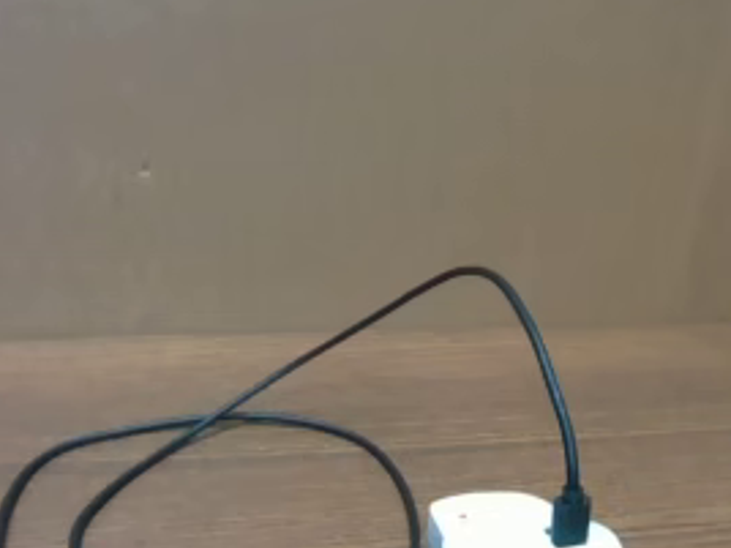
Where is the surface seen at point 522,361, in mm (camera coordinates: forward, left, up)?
(602, -109, -61)

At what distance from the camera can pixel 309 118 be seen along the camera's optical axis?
1.935 ft

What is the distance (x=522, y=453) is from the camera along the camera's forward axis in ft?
1.605

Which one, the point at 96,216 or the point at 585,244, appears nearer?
the point at 96,216

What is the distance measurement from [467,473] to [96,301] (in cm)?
28.2

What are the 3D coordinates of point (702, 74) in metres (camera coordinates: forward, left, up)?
(0.626, -0.242, 0.142)

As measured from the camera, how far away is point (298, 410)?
0.528 m

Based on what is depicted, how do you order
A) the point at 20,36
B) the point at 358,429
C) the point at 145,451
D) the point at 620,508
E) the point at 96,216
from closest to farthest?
the point at 620,508 < the point at 145,451 < the point at 358,429 < the point at 20,36 < the point at 96,216

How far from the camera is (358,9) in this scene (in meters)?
0.573

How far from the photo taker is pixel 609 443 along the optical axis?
503 millimetres

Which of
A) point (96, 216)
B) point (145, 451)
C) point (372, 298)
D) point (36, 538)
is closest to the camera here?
point (36, 538)

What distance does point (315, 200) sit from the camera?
608 mm

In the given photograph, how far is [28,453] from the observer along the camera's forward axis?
0.472m

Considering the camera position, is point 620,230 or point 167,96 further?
point 620,230

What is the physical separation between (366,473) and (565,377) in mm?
182

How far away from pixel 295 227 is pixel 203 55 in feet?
0.404

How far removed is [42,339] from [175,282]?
9.4cm

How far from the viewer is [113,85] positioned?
564 mm

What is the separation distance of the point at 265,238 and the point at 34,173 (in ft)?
0.482

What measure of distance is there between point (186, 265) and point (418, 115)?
0.604ft

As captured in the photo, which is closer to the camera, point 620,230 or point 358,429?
point 358,429

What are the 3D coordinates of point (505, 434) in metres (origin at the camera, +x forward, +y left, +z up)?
(0.508, -0.083, -0.095)

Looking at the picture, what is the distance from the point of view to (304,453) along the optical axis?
0.481 meters
